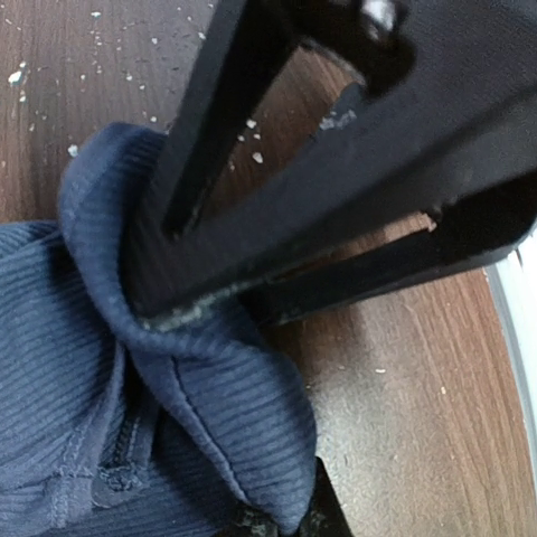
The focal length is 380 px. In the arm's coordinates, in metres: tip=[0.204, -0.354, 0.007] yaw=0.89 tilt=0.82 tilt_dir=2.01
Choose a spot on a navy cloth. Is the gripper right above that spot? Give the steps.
Navy cloth: pixel (69, 420)
Where the gripper would land: (277, 470)
Offset right in the picture ≈ -0.057 m
Offset up in the picture ≈ 0.014 m
Picture right, in the arm's axes = (cos(yaw), sin(yaw)) = (cos(0.89), sin(0.89)) = (0.629, 0.777)
Picture up, in the arm's axes = (-sin(yaw), cos(yaw)) = (-0.777, 0.629)
Move = offset right × picture right + offset up × picture up = -0.057 × (0.629, 0.777) + 0.014 × (-0.777, 0.629) = (-0.047, -0.035) m
Target = tip + move = (0.204, -0.354) + (-0.047, -0.035) = (0.157, -0.389) m
Length of the move = √((-0.047)² + (-0.035)²) = 0.059 m
Lined up (within 0.02 m)? 0.059 ≥ 0.02, so no
